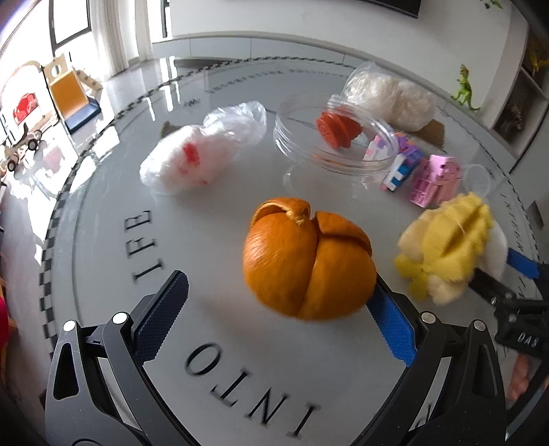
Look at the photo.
(1) Is the point at (176, 372) less than 5.4 centimeters from the camera?
Solution: no
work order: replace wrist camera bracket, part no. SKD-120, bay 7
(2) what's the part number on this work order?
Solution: the part number is SKD-120.
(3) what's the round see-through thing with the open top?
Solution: it looks like a clear plastic container.
(4) distance from camera to the point at (322, 375)? In centimetres, please. Round it.
Solution: 9 centimeters
(5) nearer the camera? the point at pixel (306, 261) or the point at (134, 219)
Solution: the point at pixel (306, 261)
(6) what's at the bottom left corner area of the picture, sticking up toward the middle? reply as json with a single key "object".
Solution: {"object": "black gripper finger"}
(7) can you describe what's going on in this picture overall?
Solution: a dark gray surface with white printed markings along its edges is holding a bunch of small items, including crumpled wads, a clear round container and a lumpy orange-brown thing in the middle. two black gripper fingers reach in from the bottom. a bit of the room shows in the background, with some wooden furniture off to the left.
